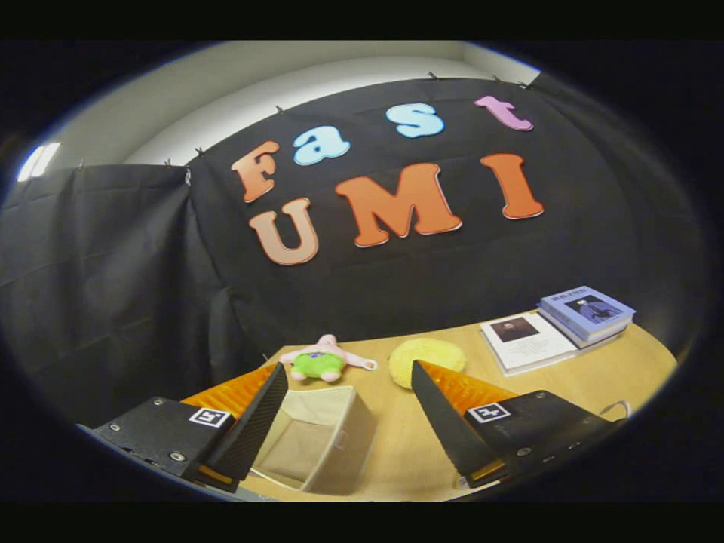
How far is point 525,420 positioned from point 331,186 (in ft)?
2.826

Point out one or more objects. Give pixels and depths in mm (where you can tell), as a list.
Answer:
- light wooden tabletop [597,377]
- pink-and-green plush toy [324,360]: 555 mm
- white booklet [526,341]: 465 mm

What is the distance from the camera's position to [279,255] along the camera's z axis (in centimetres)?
93.0

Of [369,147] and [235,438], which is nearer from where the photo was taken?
[235,438]

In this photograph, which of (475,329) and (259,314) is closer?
(475,329)

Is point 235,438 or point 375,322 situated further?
point 375,322

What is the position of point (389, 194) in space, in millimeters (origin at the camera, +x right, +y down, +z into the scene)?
(92, -289, 767)

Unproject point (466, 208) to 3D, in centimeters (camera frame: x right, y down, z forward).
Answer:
(33.5, -23.2, 71.8)

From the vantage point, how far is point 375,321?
2.942ft

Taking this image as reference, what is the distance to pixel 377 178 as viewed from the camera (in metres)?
0.761

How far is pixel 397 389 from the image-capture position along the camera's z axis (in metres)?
0.483

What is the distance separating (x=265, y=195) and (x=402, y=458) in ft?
3.320

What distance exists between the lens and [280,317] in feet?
3.332

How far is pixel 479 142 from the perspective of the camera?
0.642 metres

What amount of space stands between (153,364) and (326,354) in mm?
720

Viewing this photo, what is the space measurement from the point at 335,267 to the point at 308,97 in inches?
32.16

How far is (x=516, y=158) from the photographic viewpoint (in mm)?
623

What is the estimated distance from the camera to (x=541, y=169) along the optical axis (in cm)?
60.6
